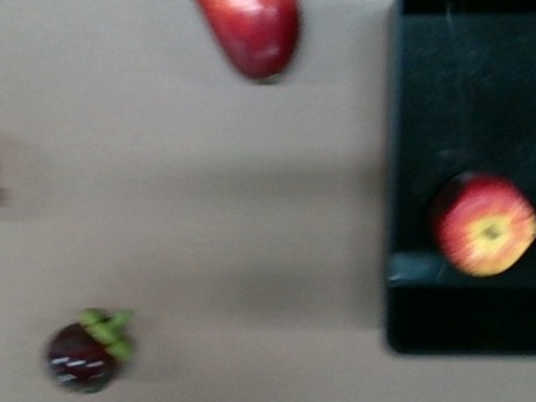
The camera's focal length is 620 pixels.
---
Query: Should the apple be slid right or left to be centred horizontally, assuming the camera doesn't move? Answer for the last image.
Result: left
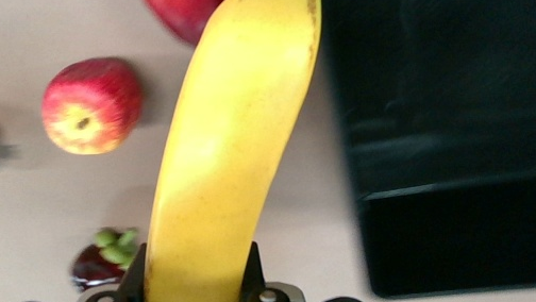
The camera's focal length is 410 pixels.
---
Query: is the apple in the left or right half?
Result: left
